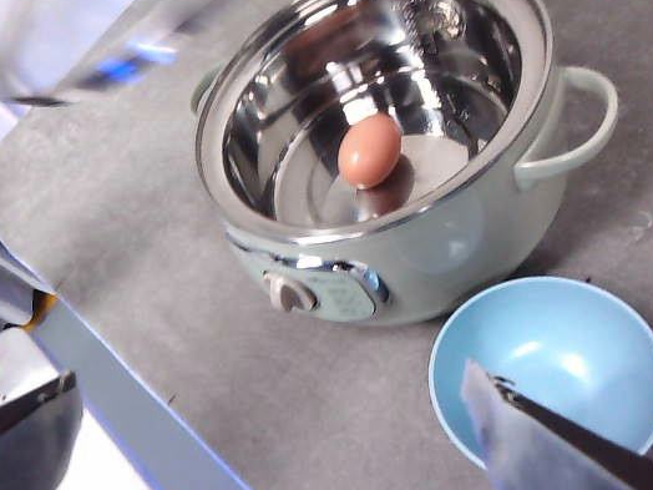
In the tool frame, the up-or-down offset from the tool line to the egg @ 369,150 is 0.012 metres up.
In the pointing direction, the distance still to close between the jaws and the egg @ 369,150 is 0.296 metres.
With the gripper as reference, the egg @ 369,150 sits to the right.
